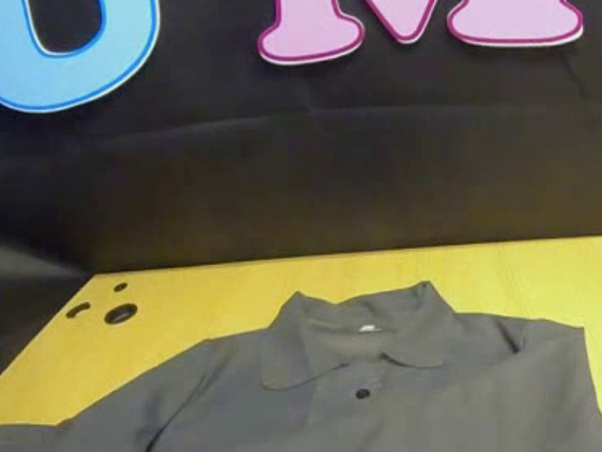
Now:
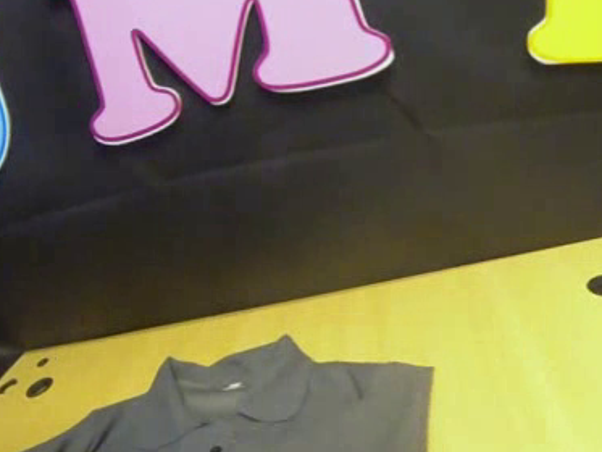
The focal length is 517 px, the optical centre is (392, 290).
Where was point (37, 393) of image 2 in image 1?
[119, 319]
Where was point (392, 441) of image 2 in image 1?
[565, 394]
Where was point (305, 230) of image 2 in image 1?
[451, 181]
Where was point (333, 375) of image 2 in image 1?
[479, 326]
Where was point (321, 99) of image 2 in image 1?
[503, 57]
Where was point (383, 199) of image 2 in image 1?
[533, 163]
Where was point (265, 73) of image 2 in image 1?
[458, 22]
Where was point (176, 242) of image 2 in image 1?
[314, 176]
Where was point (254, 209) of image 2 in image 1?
[407, 153]
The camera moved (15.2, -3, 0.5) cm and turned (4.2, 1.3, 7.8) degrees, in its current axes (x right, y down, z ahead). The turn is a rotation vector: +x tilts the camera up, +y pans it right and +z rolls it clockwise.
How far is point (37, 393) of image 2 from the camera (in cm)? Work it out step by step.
Match in image 1: (119, 319)
Lens distortion: too large to triangulate
Estimated depth ≈ 63.2 cm
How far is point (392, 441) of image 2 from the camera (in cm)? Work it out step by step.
Match in image 1: (565, 394)
Lens distortion: too large to triangulate
Estimated depth ≈ 41.9 cm
